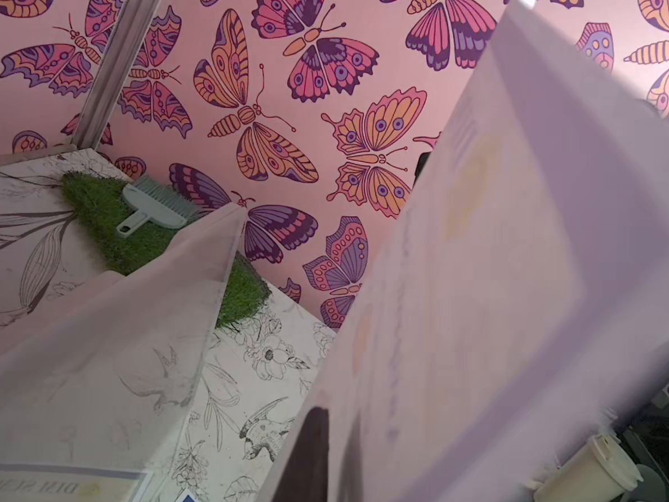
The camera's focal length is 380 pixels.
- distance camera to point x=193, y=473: 46 cm.
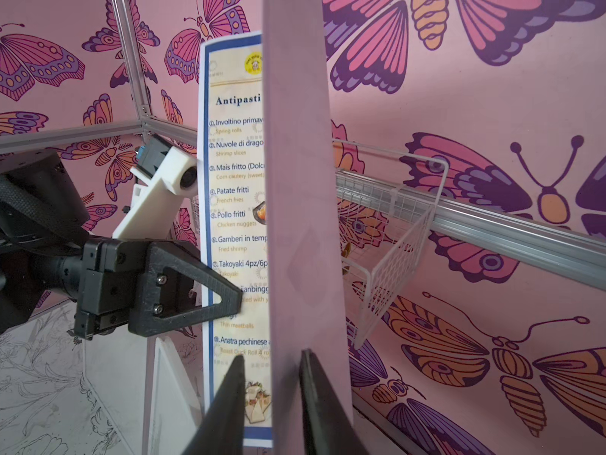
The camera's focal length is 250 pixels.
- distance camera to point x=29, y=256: 19 cm.
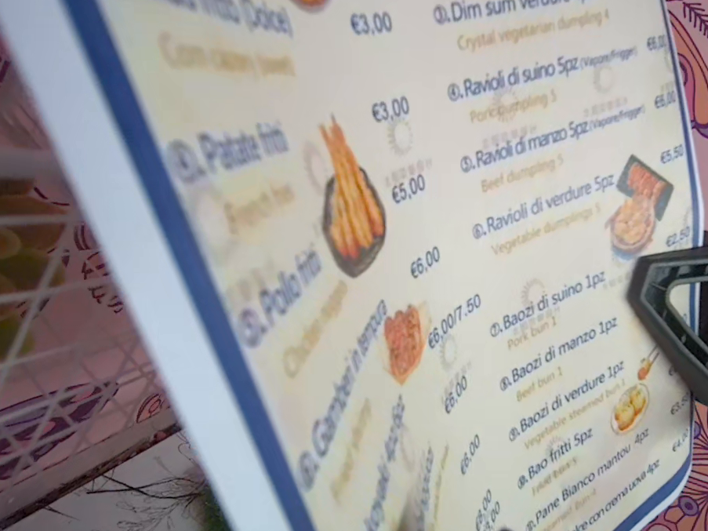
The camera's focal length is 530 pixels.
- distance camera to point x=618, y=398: 18 cm.
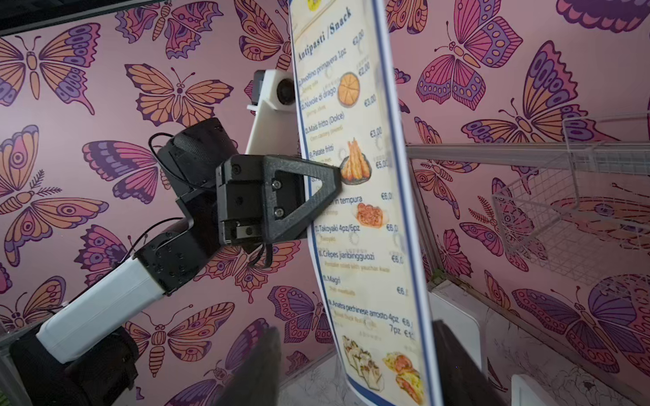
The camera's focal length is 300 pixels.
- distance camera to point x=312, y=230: 24 cm.
